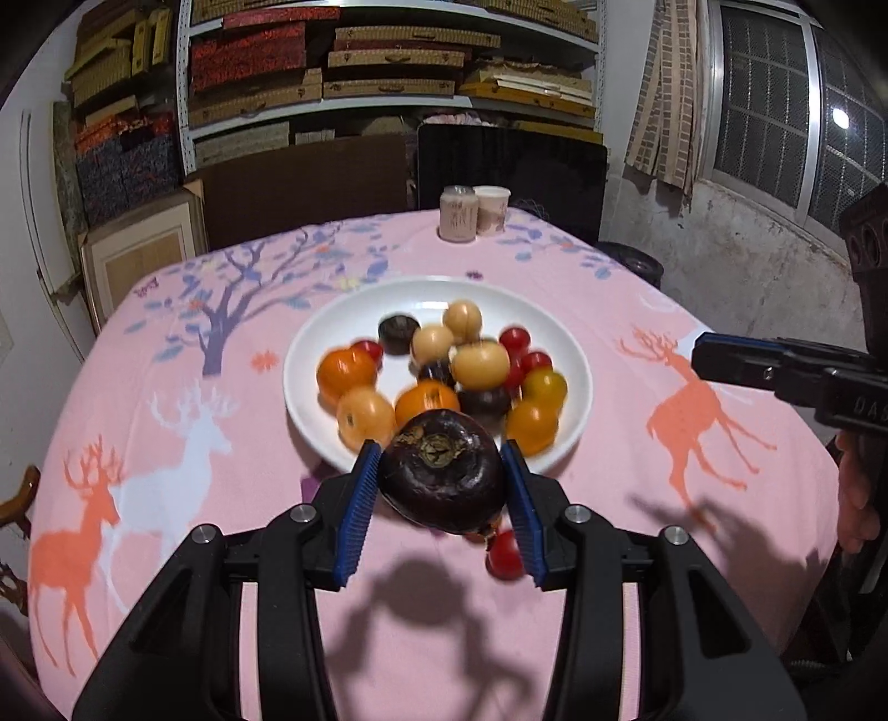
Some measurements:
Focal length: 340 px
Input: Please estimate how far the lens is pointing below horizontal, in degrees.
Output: about 41°
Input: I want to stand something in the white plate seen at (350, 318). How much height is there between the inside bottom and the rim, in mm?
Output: about 31 millimetres
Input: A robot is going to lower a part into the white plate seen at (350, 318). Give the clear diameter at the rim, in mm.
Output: about 248 millimetres
